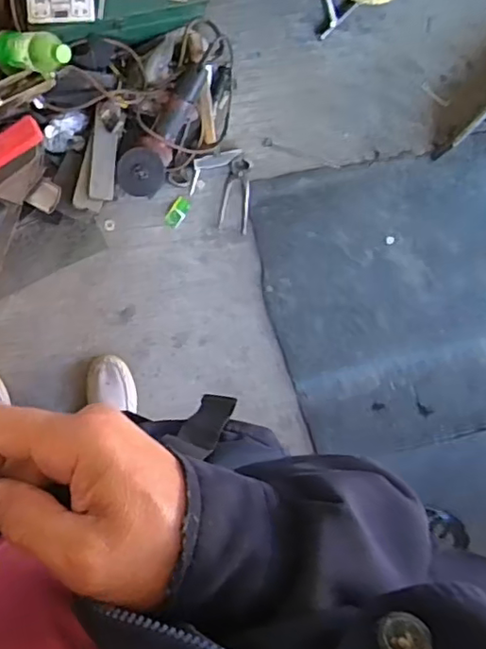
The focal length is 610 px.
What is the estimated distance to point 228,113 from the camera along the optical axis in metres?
1.267

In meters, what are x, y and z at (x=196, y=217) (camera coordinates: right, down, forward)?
(-0.103, -0.224, 1.293)

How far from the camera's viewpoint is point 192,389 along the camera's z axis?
132.3 centimetres

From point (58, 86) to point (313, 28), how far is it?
516 mm

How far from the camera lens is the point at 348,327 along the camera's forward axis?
4.505 ft

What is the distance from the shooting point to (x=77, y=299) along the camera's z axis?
1243 mm

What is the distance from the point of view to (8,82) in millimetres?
1057

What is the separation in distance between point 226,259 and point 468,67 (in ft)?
1.946

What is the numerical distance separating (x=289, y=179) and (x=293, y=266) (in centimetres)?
18.9

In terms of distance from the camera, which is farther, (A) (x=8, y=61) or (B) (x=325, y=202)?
(B) (x=325, y=202)

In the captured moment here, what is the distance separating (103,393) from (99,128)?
524 mm

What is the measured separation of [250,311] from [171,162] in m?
0.351

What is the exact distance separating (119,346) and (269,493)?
3.355 feet

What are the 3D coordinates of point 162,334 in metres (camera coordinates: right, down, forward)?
(-0.177, 0.022, 1.306)

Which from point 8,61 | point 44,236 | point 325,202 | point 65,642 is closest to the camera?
point 65,642

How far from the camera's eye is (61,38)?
103.4 cm

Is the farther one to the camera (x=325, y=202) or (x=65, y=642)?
(x=325, y=202)

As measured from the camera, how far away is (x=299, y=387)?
136.3cm

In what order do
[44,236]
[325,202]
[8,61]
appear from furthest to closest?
[325,202]
[44,236]
[8,61]

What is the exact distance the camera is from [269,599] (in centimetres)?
25.7

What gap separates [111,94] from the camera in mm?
1168

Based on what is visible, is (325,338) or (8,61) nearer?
(8,61)

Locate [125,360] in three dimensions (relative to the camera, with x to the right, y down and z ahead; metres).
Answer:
(-0.253, 0.077, 1.284)
